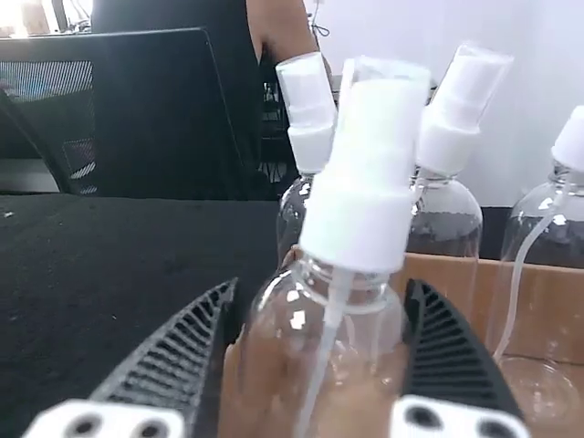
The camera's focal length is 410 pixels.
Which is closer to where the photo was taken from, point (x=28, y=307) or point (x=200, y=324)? point (x=200, y=324)
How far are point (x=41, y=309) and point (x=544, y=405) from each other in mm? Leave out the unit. 265
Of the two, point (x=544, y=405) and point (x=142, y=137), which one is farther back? point (x=142, y=137)
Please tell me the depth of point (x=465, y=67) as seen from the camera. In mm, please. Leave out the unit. 134
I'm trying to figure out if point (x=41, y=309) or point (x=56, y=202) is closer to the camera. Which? point (x=41, y=309)
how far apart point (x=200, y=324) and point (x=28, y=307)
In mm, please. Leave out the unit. 204
